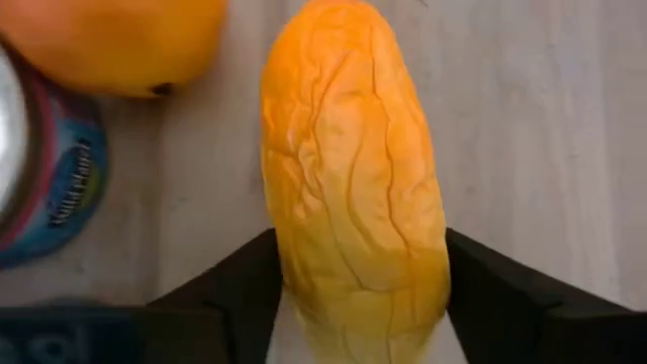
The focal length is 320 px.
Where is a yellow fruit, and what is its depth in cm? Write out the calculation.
Pixel: (354, 192)
Edges: (267, 198), (434, 169)
Apparent size = sqrt((434 - 267)^2 + (198 - 169)^2) = 169 px
Real size: about 4.3 cm
Depth = focal length * real size / apparent size = 320 * 4.3 / 169 = 8.1 cm
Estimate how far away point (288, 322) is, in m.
0.116
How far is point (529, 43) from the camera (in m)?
0.131
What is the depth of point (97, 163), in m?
0.112
